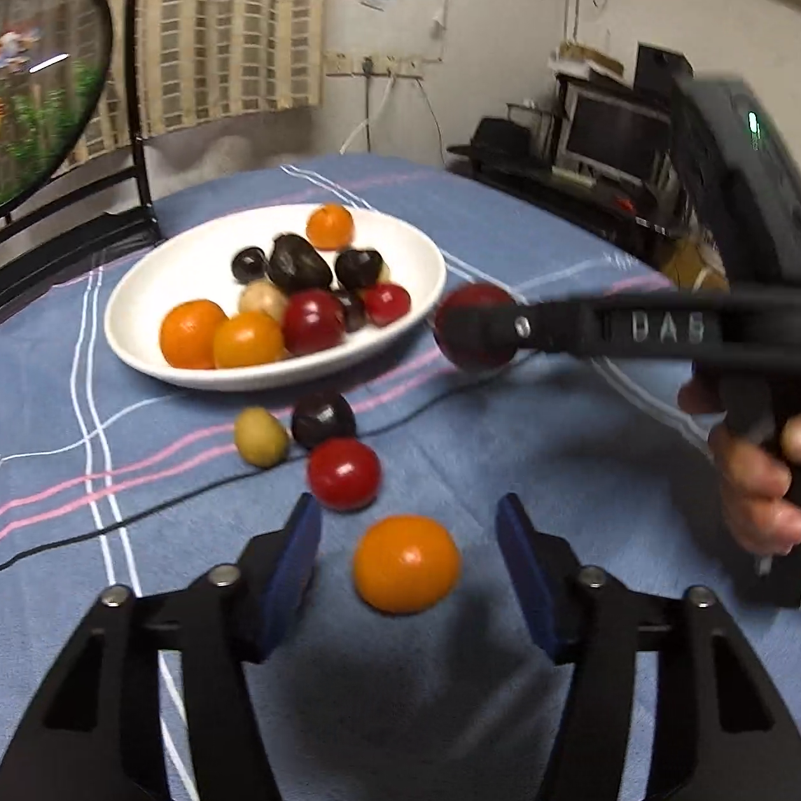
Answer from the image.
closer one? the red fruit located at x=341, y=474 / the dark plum The red fruit
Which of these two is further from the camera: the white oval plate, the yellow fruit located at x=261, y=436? The white oval plate
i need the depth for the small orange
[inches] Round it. 5 inches
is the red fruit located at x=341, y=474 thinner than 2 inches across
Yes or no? Yes
